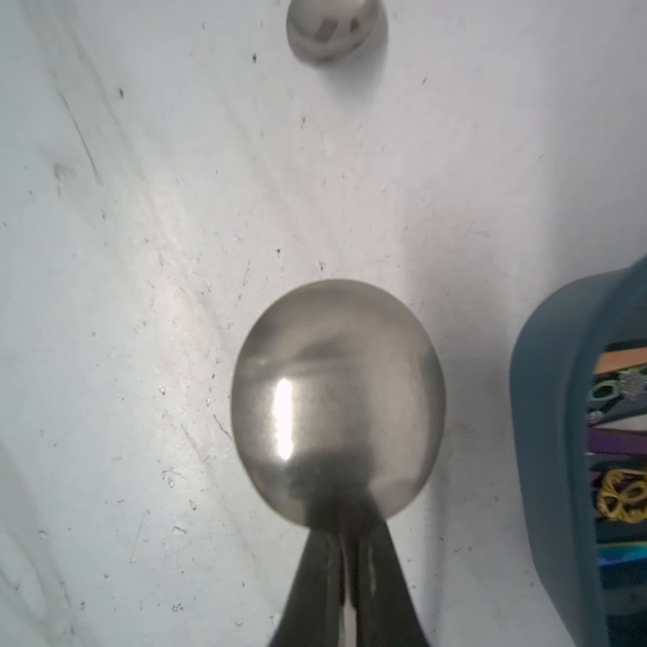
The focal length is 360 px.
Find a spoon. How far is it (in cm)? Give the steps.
Location: (328, 25)
Endpoints: (287, 32), (372, 32)
Size in pixels = 372 - 287 = 85 px
Actual size ≈ 3.6 cm
Depth = focal length * actual size / size in pixels = 360 * 3.6 / 85 = 15.2 cm
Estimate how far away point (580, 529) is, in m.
0.097
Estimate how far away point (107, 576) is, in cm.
16.9
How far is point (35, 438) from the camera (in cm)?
16.5
